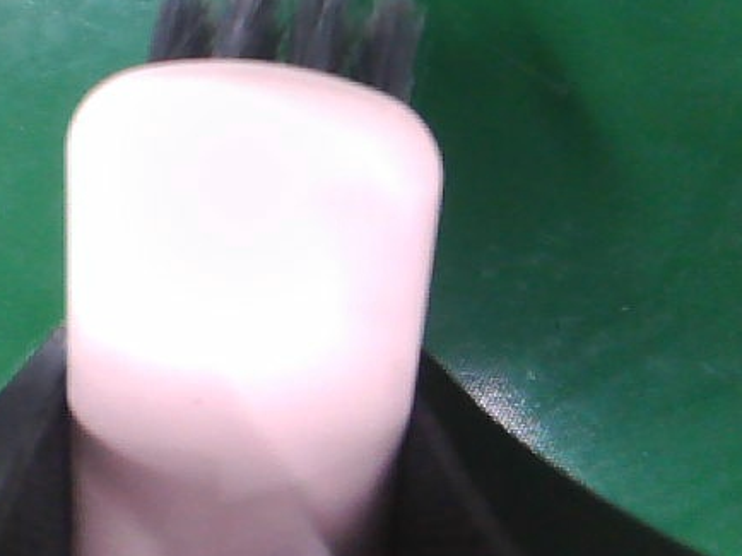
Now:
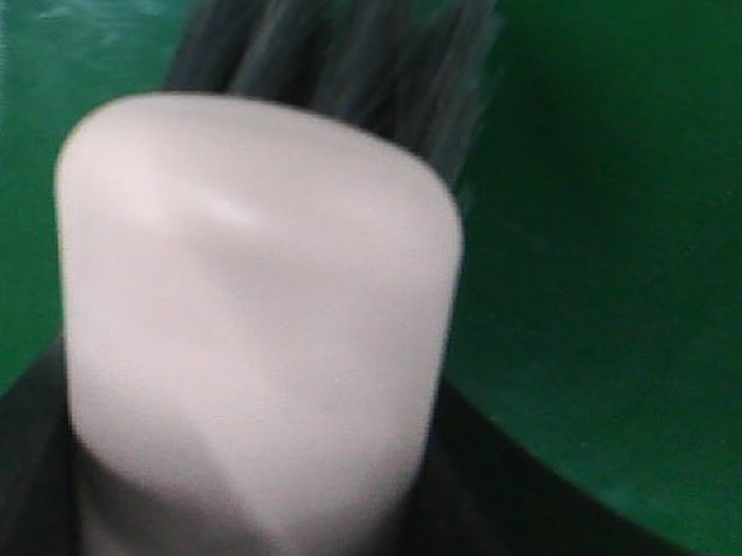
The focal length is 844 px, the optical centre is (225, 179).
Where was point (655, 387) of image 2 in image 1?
[699, 245]
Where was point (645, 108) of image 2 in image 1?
out of view
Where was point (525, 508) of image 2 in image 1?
on the gripper
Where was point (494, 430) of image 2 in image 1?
on the gripper
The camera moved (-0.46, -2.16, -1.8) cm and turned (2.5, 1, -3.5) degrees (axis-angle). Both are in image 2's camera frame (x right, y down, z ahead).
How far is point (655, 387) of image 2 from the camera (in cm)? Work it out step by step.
In image 1: (699, 245)
Lens distortion: small
With the camera's turn undone = (699, 245) rotated by (-2.5, -1, 3.5) degrees = (676, 310)
Shift in y = 310 - 387 = -77 px
Pixels from centre = 310 - 179 = 131 px
Depth = (focal length * move down - pixels from centre * move ahead) / shift = (844 * (-2.16) - 131 * (-1.8)) / (-77) = (-1823.04 - (-235.8)) / (-77) = -1587.24 / (-77) = 20.6 cm
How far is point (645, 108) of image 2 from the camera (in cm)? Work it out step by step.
In image 1: out of view, so can't triangulate
Depth by eye ≈ 18.9 cm
